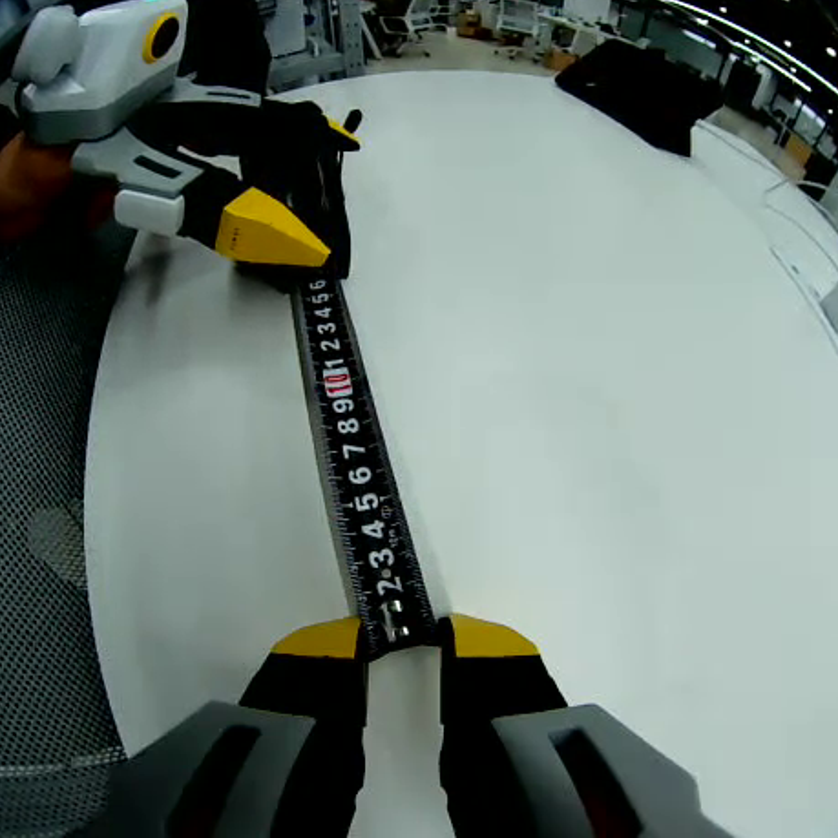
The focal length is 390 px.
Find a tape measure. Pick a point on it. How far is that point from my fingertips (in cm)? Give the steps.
Where the fingertips would meet: pixel (416, 603), depth ≈ 12.5 cm
Tape measure: pixel (367, 517), depth ≈ 12.2 cm
Ahead = object depth - fingertip depth = 12.2 - 12.5 = -0.3 cm
Right of the fingertips ≈ -1.6 cm
Down from the fingertips ≈ -3.2 cm
Straight-line distance = √(ahead² + right² + down²) = √((-0.3)² + (-1.6)² + (-3.2)²) = 3.6 cm
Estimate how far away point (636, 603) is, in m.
0.123
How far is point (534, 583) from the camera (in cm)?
12.9
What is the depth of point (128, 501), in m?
0.142
